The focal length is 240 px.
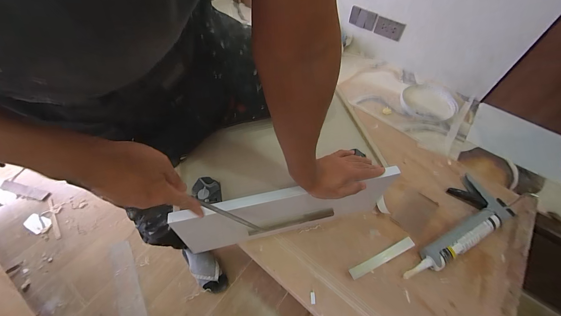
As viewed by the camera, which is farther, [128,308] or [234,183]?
[128,308]

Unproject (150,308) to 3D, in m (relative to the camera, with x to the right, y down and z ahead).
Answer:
(-0.496, 0.573, 0.920)

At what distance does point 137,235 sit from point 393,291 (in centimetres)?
103.6

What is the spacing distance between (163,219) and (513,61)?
115.2 cm

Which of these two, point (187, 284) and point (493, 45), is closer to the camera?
point (493, 45)

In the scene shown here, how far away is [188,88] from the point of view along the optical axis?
466 mm

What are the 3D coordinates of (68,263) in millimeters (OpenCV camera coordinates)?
(-869, 432, 988)

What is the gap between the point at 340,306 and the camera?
50.9 centimetres

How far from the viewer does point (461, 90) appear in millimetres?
1002

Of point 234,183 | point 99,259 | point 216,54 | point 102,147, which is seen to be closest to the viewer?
point 102,147

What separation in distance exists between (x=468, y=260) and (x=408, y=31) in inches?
34.57

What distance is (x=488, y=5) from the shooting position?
0.81m

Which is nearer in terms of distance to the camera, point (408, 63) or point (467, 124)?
point (467, 124)

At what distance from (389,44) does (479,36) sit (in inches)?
12.94

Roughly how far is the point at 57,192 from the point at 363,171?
145.8 cm

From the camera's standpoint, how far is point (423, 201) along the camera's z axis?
26.09 inches

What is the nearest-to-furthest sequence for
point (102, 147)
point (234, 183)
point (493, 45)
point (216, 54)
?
point (102, 147) < point (216, 54) < point (234, 183) < point (493, 45)

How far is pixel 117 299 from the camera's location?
36.58 inches

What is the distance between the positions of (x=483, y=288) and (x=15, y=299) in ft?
4.12

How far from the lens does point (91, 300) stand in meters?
0.92

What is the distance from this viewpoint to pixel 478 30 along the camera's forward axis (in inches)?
33.46

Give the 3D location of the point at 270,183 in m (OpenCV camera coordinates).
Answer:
(-0.020, 0.054, 0.504)

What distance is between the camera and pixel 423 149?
77.6 cm
